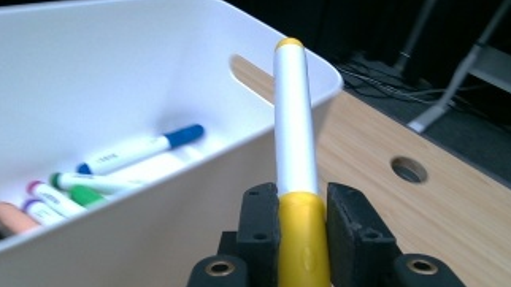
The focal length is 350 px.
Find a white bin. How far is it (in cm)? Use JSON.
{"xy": [75, 76], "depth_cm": 27.3}
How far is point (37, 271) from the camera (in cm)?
13.2
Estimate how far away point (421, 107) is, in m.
1.885
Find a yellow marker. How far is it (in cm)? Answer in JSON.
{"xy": [303, 283], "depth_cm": 8.5}
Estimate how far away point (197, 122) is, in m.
0.378
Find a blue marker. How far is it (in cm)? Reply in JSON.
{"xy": [118, 159], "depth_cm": 32.8}
